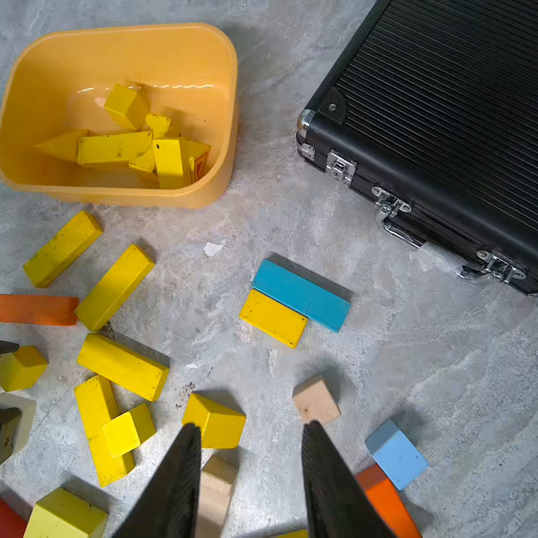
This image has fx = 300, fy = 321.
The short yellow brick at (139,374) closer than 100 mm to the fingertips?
No.
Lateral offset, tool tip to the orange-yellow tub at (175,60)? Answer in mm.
The off-center distance of the orange-yellow tub at (175,60) from the gripper centerline is 76 mm to the left.
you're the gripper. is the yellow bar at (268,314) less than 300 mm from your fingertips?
Yes.
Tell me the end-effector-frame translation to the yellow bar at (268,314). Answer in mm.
Using the gripper's own axes, the move from the fingertips to the yellow bar at (268,314) is 23 mm to the right, 77 mm down and 174 mm forward.
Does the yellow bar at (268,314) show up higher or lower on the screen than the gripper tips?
In the photo, the yellow bar at (268,314) appears higher than the gripper tips.
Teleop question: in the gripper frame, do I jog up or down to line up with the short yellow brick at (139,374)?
In the tool frame, pointing straight at the short yellow brick at (139,374) requires the gripper to move down.
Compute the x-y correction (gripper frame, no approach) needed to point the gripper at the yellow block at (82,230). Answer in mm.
Aligning the claw with the yellow block at (82,230) in the end effector's frame takes 176 mm to the left and 26 mm down.
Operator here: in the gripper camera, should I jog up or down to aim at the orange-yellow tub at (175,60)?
In the camera picture, the vertical way to aim at the orange-yellow tub at (175,60) is up.
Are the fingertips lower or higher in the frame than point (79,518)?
The fingertips are higher in the frame.
